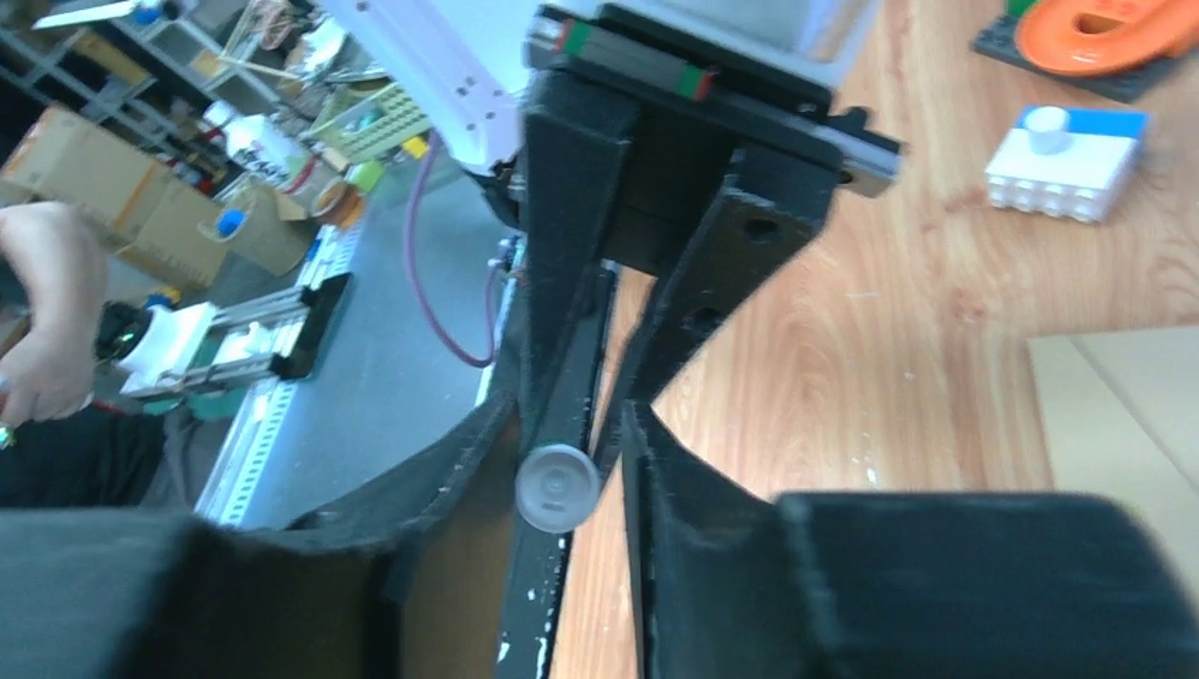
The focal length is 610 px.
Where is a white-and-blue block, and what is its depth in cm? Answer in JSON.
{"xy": [1059, 169], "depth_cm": 36.8}
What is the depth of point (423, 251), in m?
0.785
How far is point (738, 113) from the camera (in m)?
0.114
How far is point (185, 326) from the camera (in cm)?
98.4
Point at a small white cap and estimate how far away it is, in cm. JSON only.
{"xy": [560, 474], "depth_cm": 13.8}
